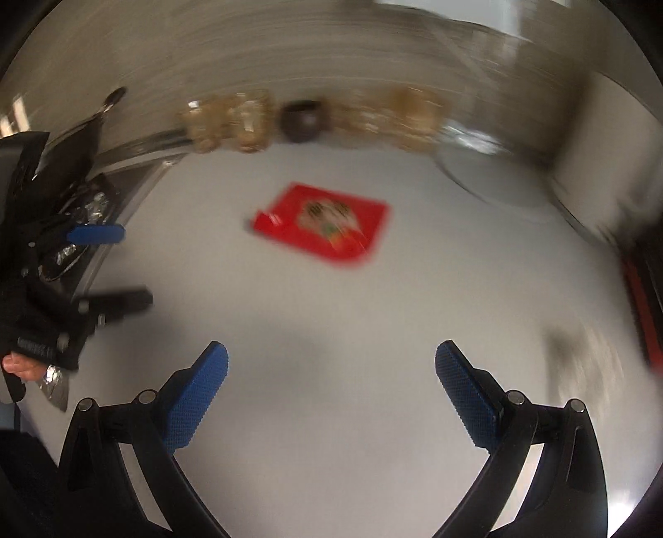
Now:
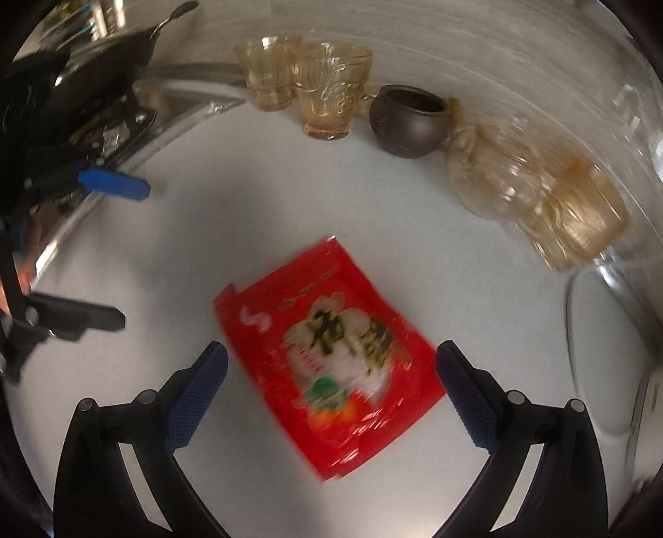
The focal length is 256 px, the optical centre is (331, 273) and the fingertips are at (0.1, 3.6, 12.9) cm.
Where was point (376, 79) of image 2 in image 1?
[275, 104]
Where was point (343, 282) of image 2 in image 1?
[300, 211]
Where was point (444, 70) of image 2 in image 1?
[309, 83]
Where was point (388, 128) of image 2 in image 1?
[293, 129]
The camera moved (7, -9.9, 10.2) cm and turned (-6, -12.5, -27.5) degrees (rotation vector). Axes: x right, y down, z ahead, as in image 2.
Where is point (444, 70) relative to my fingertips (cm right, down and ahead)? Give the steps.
Same point in image 1: (309, 83)
Lens distortion: too large to triangulate
Estimated depth ≈ 15.9 cm
Right of the camera ≈ 10.2 cm
Down from the camera ≈ -18.4 cm
Offset = (right, down, depth) − fingertips = (10.2, -18.4, 15.9) − (0.1, 3.6, 12.9) = (10.1, -22.0, 3.0) cm
Would closing now pinch that exact spot? no
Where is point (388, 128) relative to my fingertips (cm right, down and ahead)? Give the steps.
Same point in image 1: (293, 129)
Lens distortion: large, but it has little effect on this depth
With the camera's turn undone = (293, 129) rotated by (6, 12.5, 27.5) degrees = (430, 101)
Parallax in x = 430 − 388 = 42 px
Pixels from centre = 430 − 331 = 99 px
Depth = (focal length × move right − pixels from centre × move ahead) ÷ parallax = (256 × 7 − 99 × 10.2) ÷ 42 = (1792 − 1009.8) ÷ 42 = 782.2 ÷ 42 = 18.6 cm
Right of the camera ≈ 4.8 cm
Down from the camera ≈ -12.1 cm
Offset = (right, down, depth) − fingertips = (4.8, -12.1, 18.6) − (0.1, 3.6, 12.9) = (4.7, -15.7, 5.7) cm
Would closing now pinch that exact spot? no
